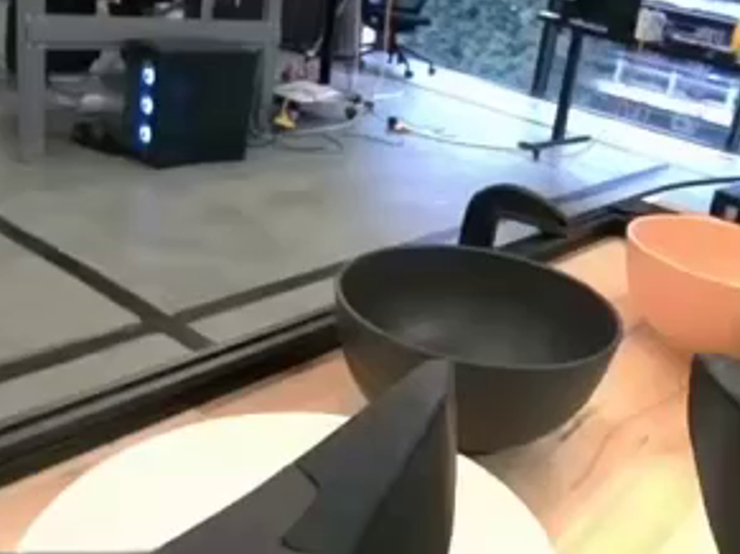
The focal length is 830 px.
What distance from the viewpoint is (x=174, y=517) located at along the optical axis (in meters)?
0.300

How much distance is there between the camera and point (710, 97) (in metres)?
4.035

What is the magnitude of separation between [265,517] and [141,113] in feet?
11.431

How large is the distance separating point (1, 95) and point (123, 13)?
2.143 feet

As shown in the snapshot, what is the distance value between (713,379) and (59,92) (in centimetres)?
393.3

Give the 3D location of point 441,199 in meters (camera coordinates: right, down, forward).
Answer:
(0.317, -0.336, 3.550)

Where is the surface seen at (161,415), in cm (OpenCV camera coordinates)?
(-10.1, 6.9, 43.2)

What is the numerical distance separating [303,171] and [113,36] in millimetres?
925

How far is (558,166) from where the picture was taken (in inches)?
161.21

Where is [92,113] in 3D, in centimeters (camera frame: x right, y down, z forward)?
(-112.9, -68.4, 359.2)

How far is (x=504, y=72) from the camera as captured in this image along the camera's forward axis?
4.759 m

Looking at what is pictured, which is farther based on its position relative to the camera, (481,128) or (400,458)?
(481,128)

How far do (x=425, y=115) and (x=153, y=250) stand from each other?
7.759 feet

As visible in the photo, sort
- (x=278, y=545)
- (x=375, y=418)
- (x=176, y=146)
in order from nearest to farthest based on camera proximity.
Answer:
(x=278, y=545), (x=375, y=418), (x=176, y=146)

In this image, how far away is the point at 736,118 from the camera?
394.3cm

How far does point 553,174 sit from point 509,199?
3296 mm

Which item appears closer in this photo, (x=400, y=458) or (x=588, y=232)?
(x=400, y=458)

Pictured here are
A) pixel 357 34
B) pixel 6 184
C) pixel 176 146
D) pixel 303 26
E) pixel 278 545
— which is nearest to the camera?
pixel 278 545

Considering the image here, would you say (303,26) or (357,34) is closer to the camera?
(303,26)

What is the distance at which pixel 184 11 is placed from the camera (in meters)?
3.610

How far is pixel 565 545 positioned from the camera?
14.65 inches

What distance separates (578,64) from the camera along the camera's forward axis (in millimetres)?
4388

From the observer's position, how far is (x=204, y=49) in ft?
11.100
